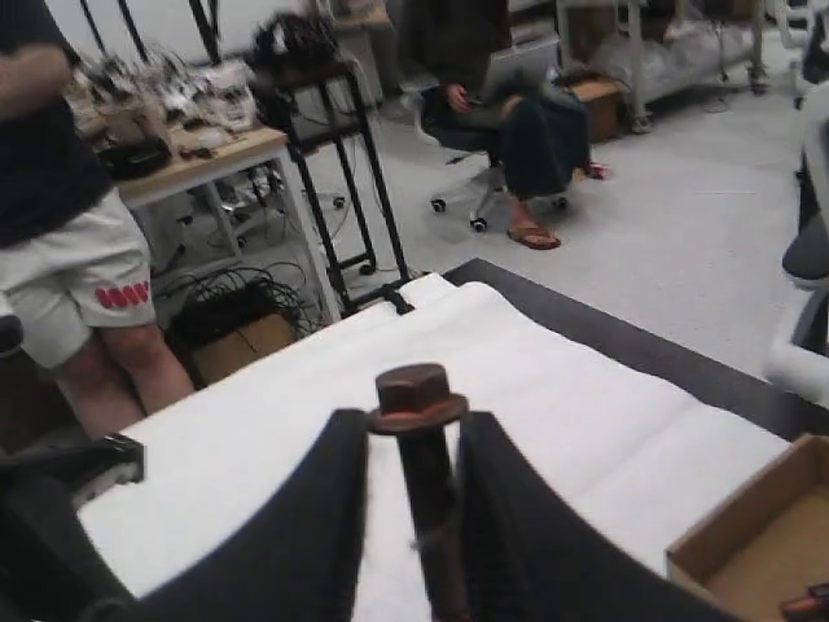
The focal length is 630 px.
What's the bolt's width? approx. 0.5 inches
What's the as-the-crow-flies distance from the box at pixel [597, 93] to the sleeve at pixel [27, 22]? approx. 108.6 inches
